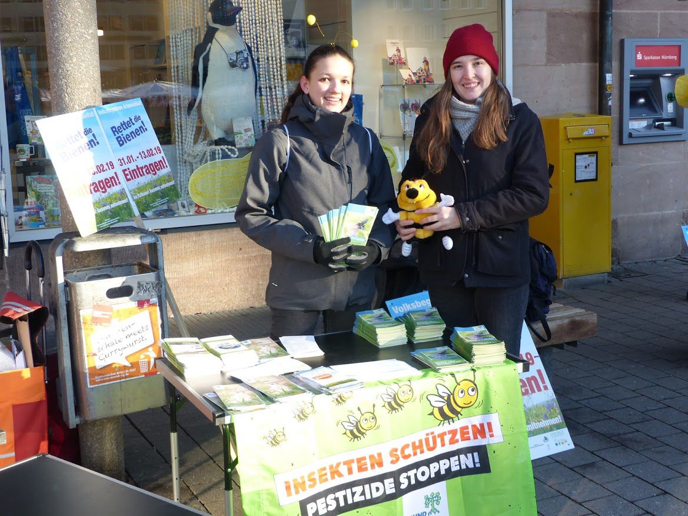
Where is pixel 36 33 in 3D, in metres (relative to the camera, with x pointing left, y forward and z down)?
(2.29, 5.94, -1.67)

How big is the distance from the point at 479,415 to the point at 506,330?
615mm

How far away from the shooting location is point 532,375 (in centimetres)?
378

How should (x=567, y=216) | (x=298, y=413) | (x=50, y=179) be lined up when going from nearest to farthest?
(x=298, y=413) < (x=50, y=179) < (x=567, y=216)

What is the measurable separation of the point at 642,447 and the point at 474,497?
170 centimetres

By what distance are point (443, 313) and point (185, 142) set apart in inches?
152

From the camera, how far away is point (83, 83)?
3.58 metres

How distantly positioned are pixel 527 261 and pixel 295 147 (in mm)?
1100

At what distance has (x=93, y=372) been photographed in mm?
3469

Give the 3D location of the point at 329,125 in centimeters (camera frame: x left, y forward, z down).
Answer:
(6, 334, -56)

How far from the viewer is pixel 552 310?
4.61 meters

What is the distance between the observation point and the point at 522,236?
3.41 m

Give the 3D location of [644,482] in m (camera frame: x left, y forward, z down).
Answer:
(-1.41, 3.73, 1.05)

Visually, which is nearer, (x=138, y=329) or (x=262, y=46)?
(x=138, y=329)

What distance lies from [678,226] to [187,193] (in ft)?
17.5

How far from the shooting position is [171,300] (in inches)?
152

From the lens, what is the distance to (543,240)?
7523mm

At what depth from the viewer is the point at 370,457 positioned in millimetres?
2637

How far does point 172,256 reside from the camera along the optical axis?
6477 millimetres

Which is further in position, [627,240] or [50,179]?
[627,240]

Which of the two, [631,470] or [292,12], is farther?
[292,12]

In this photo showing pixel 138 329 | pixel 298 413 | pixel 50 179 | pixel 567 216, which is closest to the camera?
pixel 298 413

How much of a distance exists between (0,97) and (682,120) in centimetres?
667
